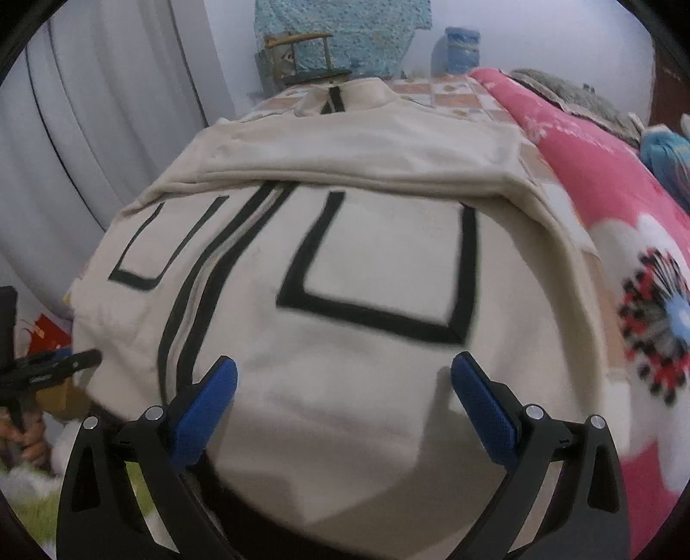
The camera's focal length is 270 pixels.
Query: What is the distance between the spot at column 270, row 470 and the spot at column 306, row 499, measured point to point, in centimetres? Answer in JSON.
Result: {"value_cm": 2.2}
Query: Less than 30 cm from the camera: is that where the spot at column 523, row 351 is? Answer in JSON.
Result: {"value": true}
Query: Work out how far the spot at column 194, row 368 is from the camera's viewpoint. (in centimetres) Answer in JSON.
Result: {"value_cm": 13.7}
